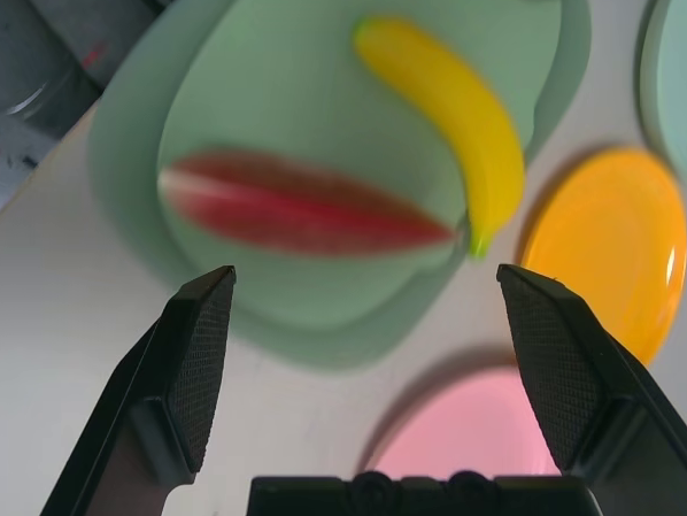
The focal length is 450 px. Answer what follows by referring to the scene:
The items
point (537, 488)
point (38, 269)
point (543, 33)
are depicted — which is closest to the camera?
point (537, 488)

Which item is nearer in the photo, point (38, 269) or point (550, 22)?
point (38, 269)

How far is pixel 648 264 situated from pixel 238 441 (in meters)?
0.35

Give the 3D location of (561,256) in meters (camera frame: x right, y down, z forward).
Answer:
(0.160, -0.001, 0.335)

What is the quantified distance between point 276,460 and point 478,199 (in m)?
0.19

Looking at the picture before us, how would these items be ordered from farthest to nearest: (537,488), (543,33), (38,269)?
(543,33) → (38,269) → (537,488)

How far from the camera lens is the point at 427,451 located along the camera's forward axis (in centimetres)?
29.2

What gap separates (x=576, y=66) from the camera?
30.9cm

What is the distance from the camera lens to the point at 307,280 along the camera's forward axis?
0.800ft

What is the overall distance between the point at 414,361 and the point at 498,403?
0.244 ft

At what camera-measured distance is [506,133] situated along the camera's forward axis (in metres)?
0.26

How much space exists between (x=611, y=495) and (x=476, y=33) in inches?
9.91

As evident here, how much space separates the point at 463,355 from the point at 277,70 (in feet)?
0.68

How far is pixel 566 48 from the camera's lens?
301 millimetres

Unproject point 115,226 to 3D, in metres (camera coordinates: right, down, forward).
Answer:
(-0.107, -0.015, 0.208)

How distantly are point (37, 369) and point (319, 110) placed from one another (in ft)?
0.60

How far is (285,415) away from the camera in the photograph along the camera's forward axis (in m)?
0.25

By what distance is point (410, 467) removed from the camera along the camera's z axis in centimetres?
29.0

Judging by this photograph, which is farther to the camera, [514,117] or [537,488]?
[514,117]

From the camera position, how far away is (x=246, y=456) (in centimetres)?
24.5

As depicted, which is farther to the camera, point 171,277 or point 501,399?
point 501,399

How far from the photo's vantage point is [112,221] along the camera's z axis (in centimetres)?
20.7

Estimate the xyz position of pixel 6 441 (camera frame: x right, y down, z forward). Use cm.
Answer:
(-15.4, 8.4, 20.1)
